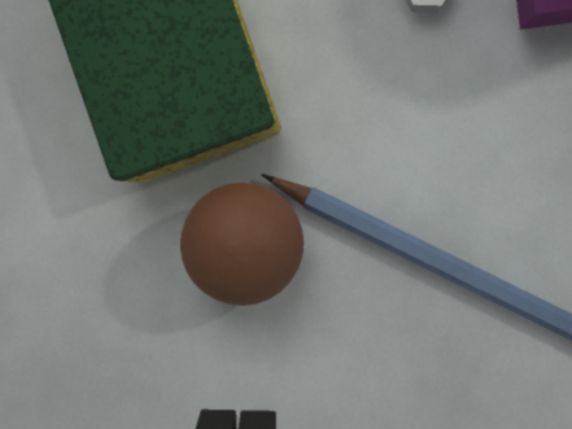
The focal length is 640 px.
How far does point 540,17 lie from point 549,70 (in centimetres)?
2.1

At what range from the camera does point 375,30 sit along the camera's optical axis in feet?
0.72

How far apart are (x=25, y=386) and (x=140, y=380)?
1.71 inches

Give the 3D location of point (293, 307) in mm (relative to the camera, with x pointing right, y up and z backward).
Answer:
(3, -33, -226)

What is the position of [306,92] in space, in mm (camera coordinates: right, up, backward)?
(7, 43, -224)

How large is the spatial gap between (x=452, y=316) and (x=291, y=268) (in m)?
0.06

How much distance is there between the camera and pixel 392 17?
220 mm

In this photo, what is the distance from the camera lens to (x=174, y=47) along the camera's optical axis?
20.1 centimetres

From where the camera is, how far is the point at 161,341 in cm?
23.1

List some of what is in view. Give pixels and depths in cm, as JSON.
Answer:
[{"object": "pencil", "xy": [452, 267], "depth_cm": 21.2}, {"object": "sponge", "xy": [162, 70], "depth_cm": 20.1}, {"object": "ball", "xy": [241, 244], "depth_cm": 18.7}, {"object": "block", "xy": [553, 0], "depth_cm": 19.6}, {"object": "nut", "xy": [424, 1], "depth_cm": 21.0}]

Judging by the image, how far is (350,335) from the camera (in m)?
0.22

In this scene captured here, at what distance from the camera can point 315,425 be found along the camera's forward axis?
0.742 ft

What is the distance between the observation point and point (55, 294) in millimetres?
235

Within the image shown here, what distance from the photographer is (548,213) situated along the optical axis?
0.708ft

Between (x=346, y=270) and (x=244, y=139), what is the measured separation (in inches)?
2.31
